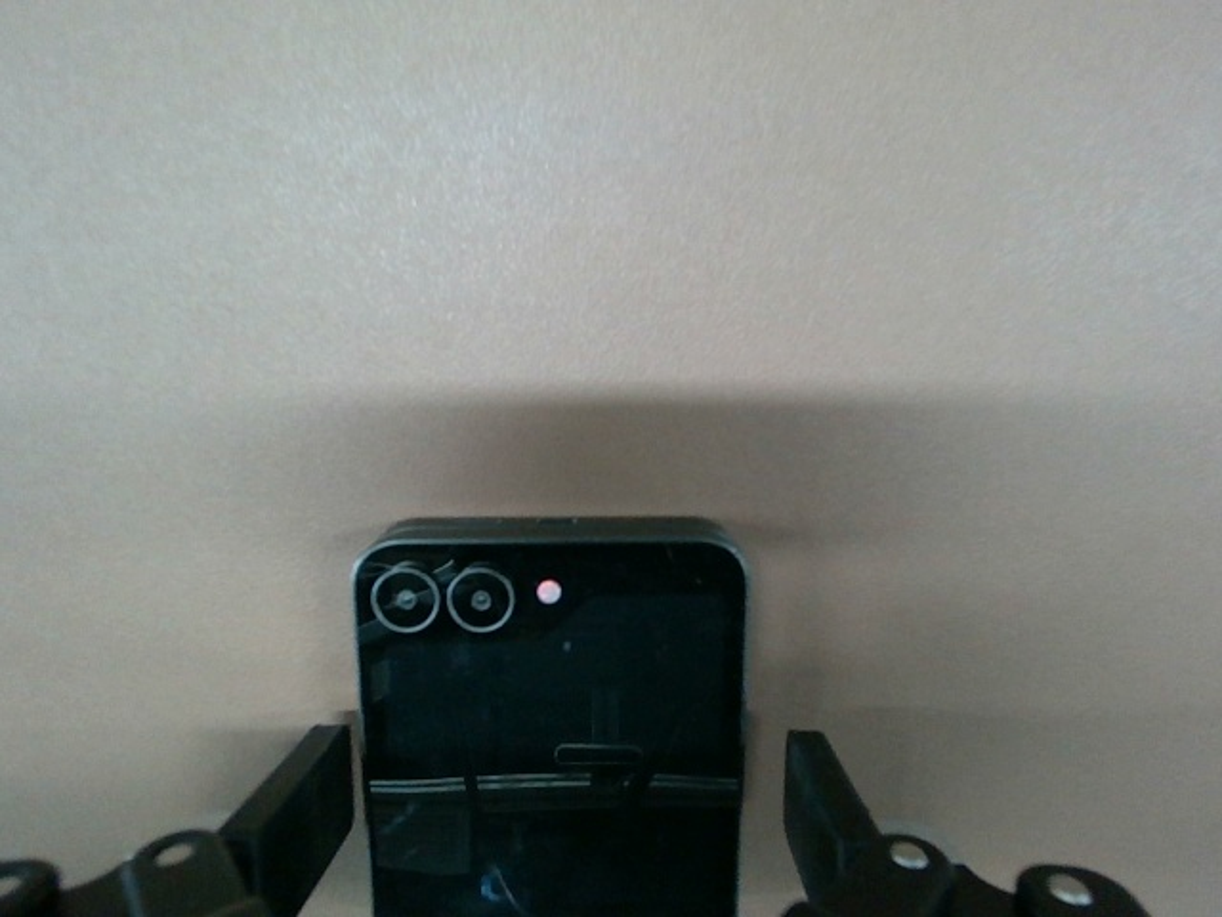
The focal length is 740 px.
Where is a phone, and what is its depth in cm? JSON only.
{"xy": [548, 667], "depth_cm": 13.2}
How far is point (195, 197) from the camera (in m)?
0.131
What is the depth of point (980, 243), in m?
0.136
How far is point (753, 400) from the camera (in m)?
0.141
